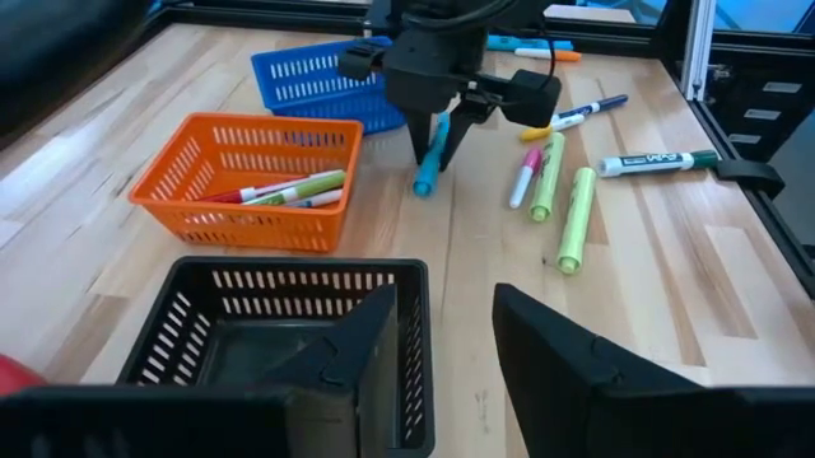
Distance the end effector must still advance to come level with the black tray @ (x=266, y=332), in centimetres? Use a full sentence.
Along the gripper's pointing direction, the black tray @ (x=266, y=332) lies ahead of the fingertips by 14.0 centimetres.
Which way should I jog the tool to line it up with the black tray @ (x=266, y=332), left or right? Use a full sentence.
With the gripper as reference, the black tray @ (x=266, y=332) sits to the left.
